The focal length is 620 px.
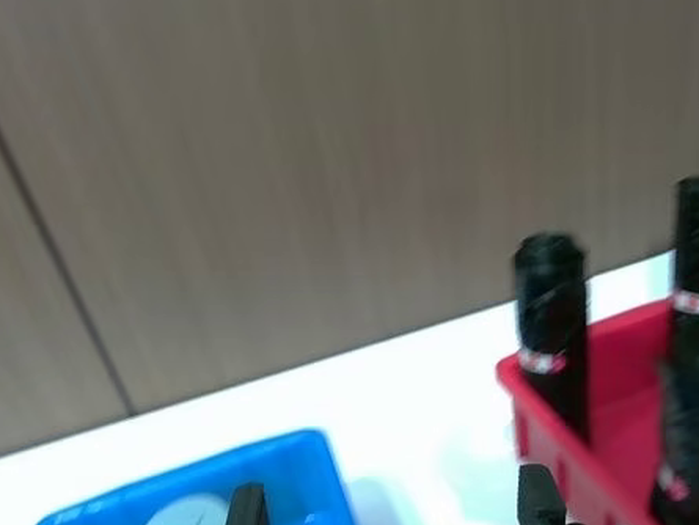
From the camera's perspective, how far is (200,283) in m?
0.501

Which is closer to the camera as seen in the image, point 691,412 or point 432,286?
point 691,412

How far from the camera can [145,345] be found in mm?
508

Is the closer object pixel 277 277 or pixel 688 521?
pixel 688 521

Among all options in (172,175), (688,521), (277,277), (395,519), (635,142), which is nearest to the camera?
(688,521)

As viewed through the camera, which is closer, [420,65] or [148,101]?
[148,101]

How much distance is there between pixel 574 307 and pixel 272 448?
19.5 centimetres

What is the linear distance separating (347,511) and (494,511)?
0.119 m

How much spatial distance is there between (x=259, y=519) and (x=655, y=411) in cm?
36.2

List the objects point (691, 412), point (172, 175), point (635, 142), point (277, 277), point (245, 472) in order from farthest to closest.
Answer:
point (635, 142) > point (277, 277) > point (172, 175) > point (245, 472) > point (691, 412)

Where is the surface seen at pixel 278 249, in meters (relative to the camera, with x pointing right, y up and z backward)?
(-0.057, 0.010, -0.507)

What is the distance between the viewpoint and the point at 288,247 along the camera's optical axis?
1.667 ft

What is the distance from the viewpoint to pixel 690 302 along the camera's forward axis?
0.390m

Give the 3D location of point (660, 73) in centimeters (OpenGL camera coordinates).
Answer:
(26.7, 16.2, -52.9)

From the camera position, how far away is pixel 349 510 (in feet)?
1.044

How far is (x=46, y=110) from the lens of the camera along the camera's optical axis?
0.429 m

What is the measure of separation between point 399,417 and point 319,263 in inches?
5.61

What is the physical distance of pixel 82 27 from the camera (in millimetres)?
416

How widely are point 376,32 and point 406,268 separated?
0.641ft

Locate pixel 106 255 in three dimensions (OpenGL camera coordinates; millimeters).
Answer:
(-184, 5, -474)

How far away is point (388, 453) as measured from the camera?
0.450m

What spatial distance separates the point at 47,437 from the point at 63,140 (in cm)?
25.0

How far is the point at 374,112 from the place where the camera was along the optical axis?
0.485 m
